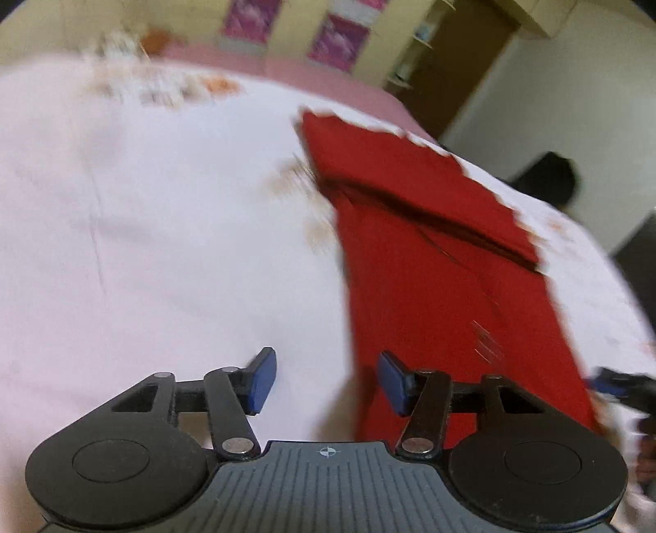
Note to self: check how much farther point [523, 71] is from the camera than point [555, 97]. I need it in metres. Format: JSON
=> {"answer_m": 0.280}
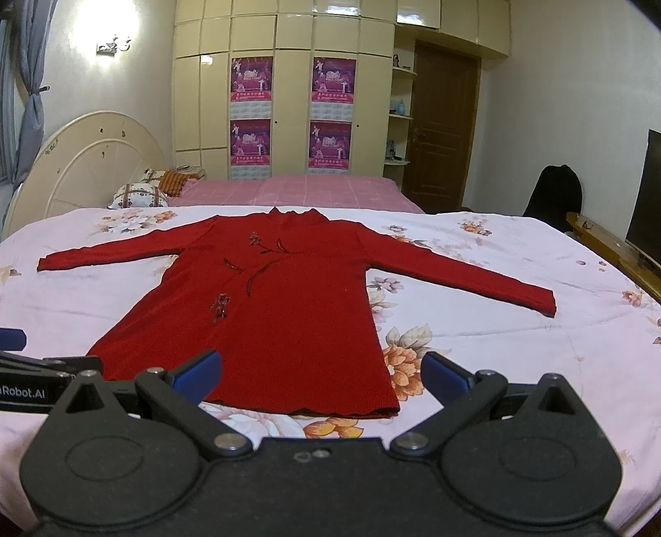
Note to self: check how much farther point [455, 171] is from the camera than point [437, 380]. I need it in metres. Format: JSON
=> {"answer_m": 2.872}
